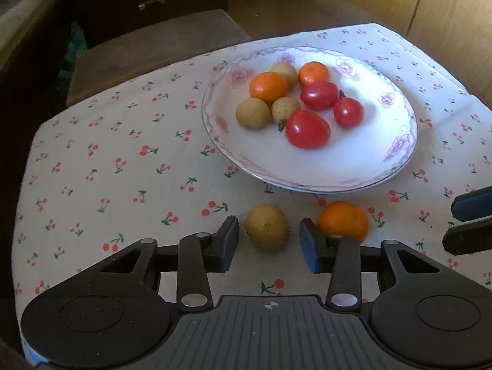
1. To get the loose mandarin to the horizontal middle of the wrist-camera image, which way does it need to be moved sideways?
Left
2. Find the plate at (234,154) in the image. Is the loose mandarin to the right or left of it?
Right
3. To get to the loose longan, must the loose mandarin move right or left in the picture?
Left
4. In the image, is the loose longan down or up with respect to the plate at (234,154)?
Down
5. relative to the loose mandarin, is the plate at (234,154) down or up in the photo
Up
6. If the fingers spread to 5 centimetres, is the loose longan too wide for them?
No
